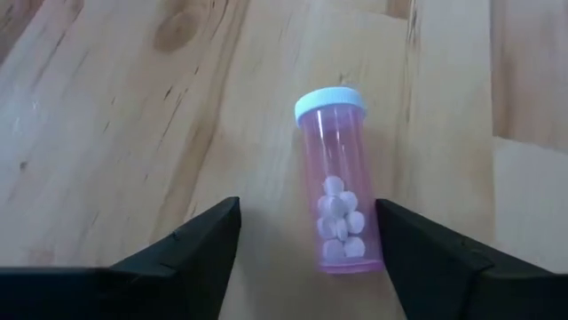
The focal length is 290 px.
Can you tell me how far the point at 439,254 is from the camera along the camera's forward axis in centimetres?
6.9

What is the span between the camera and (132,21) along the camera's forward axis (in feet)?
0.448

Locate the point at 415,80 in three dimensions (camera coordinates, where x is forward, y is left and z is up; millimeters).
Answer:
(137, -62, 39)

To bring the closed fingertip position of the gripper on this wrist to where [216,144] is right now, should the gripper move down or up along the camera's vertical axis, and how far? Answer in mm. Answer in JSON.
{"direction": "up", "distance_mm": 27}

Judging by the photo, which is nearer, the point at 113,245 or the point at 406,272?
the point at 406,272

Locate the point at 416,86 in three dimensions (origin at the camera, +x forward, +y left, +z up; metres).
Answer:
(0.136, -0.062, 0.036)

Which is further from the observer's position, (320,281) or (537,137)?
(537,137)

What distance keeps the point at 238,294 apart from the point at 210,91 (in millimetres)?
85

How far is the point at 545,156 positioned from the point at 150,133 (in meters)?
0.176

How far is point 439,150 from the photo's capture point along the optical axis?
0.127 m

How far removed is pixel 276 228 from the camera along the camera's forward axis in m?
0.113

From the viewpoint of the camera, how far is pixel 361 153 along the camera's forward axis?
105 millimetres

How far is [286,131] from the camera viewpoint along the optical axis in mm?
125

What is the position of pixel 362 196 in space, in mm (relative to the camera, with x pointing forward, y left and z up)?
(100, -27, -12)

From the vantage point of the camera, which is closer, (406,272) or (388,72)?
(406,272)

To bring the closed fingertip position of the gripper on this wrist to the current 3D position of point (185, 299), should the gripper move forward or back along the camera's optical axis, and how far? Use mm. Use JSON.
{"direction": "back", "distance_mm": 50}

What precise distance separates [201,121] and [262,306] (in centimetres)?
7.8

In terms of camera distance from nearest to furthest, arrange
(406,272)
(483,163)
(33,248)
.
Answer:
1. (406,272)
2. (33,248)
3. (483,163)

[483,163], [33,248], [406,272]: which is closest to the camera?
[406,272]

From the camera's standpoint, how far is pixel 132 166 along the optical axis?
116 millimetres

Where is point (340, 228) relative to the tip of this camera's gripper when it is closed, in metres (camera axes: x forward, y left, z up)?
(-0.015, -0.008, -0.003)

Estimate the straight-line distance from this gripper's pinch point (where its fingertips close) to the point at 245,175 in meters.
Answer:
0.031

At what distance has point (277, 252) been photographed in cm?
11.0

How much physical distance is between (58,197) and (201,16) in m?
0.102

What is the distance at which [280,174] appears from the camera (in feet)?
0.392

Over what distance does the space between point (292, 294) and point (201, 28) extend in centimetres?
12.6

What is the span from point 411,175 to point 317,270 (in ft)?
0.185
